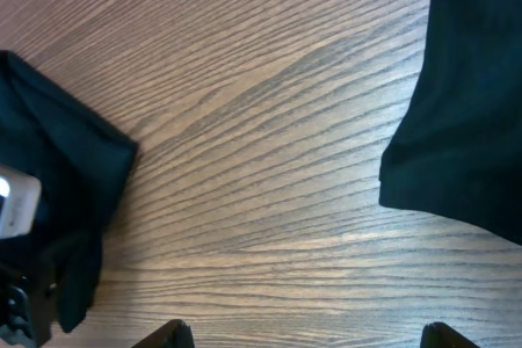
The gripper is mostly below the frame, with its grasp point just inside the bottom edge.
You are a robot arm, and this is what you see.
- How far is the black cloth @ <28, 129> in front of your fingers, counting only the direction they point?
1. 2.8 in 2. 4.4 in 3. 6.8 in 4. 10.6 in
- 4. 10.6 in
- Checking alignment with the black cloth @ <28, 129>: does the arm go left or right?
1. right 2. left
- 2. left
